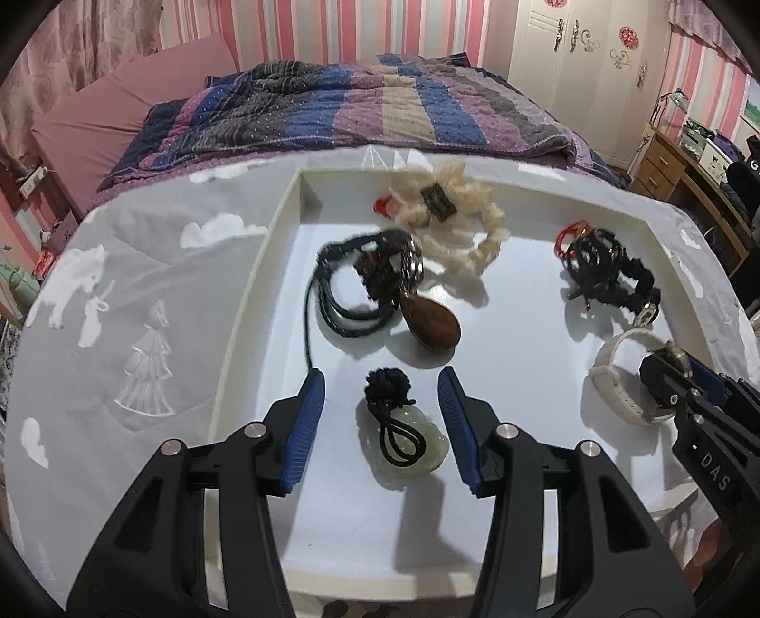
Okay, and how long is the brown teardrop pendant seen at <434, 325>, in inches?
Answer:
1.5
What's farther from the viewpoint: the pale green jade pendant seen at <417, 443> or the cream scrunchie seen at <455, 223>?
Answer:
cream scrunchie
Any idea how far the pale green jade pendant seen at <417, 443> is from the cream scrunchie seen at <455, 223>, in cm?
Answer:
13.9
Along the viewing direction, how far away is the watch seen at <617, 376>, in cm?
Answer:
12.0
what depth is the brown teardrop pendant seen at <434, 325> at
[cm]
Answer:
14.4
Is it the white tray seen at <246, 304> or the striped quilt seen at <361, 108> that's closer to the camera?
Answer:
white tray
